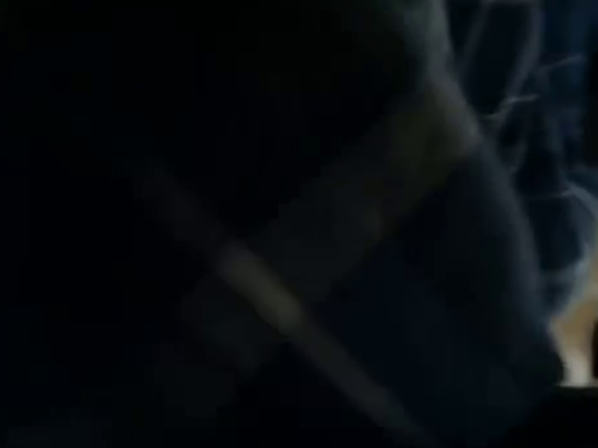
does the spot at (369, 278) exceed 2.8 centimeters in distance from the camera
Yes.
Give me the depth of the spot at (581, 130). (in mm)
~156 millimeters.
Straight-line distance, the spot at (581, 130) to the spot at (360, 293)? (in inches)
~5.4 inches.
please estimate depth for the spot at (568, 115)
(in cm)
~15.5 centimeters.
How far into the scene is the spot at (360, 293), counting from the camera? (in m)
~0.068 meters.
